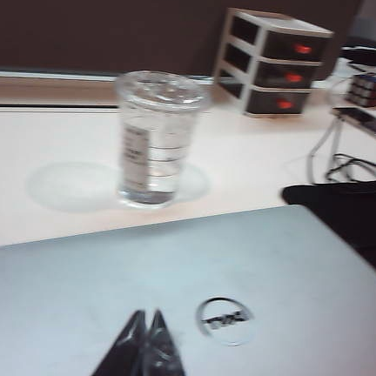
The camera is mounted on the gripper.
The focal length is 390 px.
fingertips to the laptop at (74, 298) along approach axis: 12.5 cm
the laptop at (74, 298) left-right relation to gripper: Left
the cup at (156, 140) depth from viewpoint: 36.3 cm
